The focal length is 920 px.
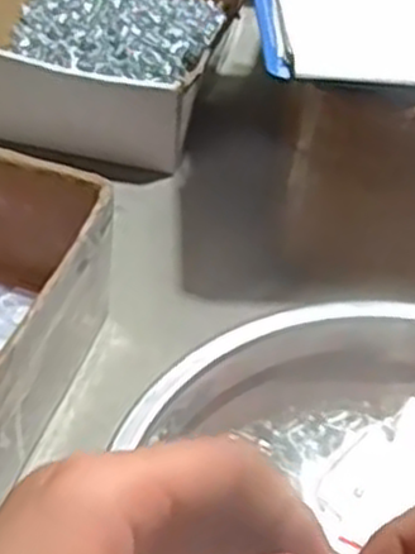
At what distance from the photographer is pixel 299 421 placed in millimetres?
422

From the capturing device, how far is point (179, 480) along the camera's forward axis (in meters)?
0.255

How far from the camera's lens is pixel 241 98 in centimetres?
67.5

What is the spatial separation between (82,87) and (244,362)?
225 millimetres

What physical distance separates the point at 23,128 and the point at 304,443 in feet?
0.905

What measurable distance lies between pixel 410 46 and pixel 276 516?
10.94 inches

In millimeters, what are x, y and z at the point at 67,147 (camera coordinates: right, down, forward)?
(-85, -79, 565)

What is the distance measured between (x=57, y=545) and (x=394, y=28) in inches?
13.37

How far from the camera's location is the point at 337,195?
1.609 ft

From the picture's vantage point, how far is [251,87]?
687mm

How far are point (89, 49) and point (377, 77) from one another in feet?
0.927

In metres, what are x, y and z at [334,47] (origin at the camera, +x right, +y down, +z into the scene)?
(0.062, -0.112, 0.449)

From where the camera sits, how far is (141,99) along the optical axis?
545 mm

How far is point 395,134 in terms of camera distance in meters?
0.454

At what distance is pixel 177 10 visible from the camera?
2.327 ft

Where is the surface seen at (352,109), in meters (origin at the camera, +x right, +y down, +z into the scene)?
(0.071, -0.082, 0.453)

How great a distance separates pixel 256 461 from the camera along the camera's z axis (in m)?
0.271
